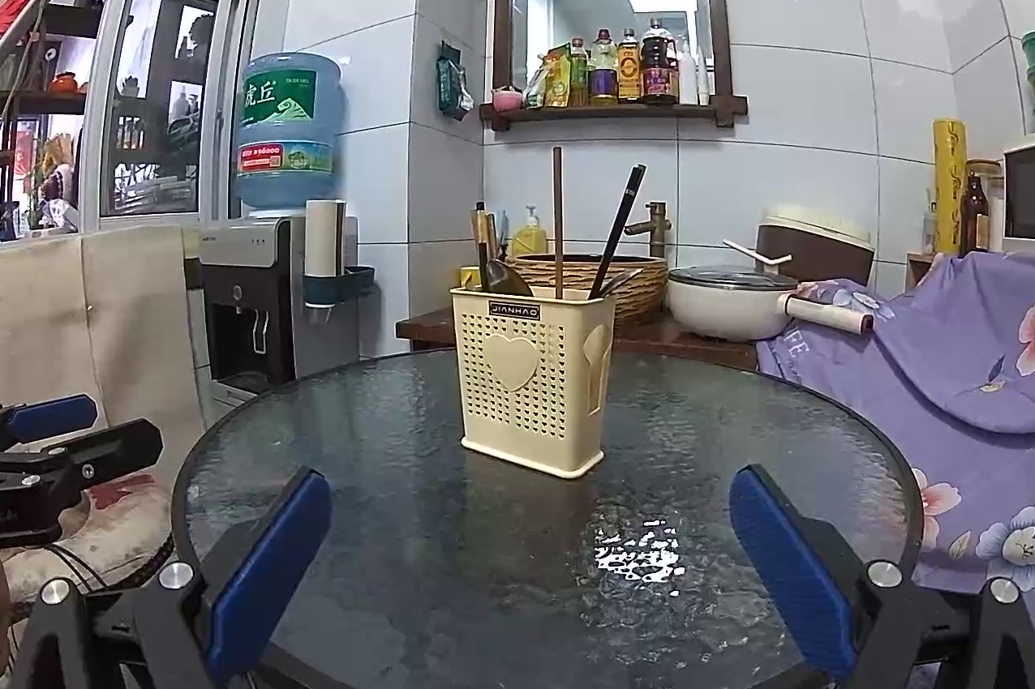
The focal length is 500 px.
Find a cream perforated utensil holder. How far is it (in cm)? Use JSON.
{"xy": [537, 382], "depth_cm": 41.9}
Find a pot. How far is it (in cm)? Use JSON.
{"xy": [732, 301], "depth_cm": 88.0}
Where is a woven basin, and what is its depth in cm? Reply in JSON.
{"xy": [645, 291], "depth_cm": 105.3}
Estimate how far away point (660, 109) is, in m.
1.204
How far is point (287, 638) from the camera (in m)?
0.210
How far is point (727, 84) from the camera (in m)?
1.168
